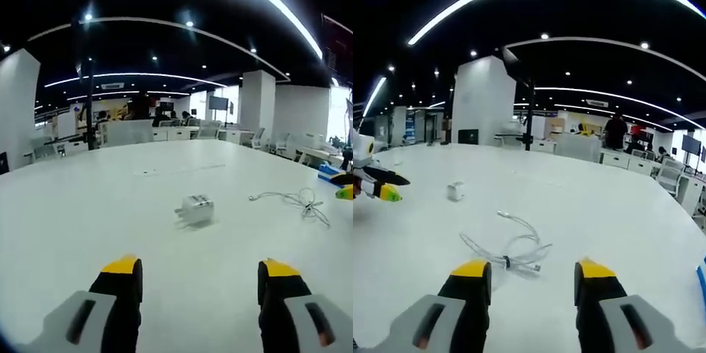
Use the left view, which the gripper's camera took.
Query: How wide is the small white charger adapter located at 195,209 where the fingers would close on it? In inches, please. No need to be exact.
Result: That'd be about 2 in.
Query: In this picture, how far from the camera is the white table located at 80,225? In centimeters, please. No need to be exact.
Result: Looks like 20 cm.
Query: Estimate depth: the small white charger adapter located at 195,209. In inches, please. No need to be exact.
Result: Maybe 9 in.
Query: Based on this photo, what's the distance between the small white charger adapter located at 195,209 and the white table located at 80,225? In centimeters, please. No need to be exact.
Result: Best guess: 19 cm.
